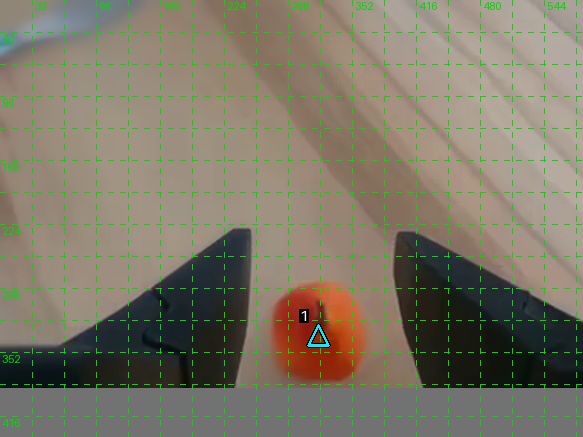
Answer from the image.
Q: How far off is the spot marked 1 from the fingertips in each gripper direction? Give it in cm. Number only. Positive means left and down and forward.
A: (0.1, 4.0, 2.1)
